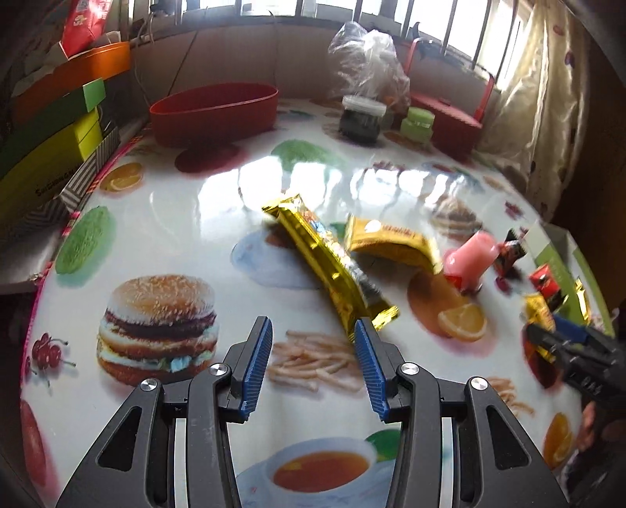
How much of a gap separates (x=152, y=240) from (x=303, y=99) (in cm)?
48.0

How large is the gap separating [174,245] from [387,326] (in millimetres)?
169

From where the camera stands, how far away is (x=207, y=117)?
0.785ft

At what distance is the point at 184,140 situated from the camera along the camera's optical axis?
10.17 inches

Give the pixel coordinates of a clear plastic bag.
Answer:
(364, 63)

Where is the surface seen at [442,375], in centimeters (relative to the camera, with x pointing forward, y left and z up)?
(13.1, -8.8, -7.5)

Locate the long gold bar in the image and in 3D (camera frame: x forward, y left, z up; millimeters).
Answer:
[333, 262], at (150, -14, 0)

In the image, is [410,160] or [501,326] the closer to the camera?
[501,326]

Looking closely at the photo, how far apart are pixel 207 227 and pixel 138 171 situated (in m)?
0.163

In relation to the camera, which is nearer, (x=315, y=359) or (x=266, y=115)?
(x=315, y=359)

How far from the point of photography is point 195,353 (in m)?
0.124

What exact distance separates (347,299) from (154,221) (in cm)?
17.7

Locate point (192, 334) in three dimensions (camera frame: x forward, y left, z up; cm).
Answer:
(13.0, 7.3, -4.4)

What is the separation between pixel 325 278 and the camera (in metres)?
0.154

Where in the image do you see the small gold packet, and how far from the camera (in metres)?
(391, 242), 0.170 metres

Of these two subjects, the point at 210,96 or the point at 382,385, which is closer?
the point at 382,385

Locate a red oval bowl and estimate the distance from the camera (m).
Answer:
(215,110), 0.236 m

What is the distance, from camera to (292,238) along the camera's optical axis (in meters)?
0.186

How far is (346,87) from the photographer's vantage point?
0.357 meters

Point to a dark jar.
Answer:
[362, 117]

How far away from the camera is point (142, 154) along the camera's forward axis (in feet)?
0.842

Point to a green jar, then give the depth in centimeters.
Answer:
(417, 123), 33.5 centimeters

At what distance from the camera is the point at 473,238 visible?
0.163 m
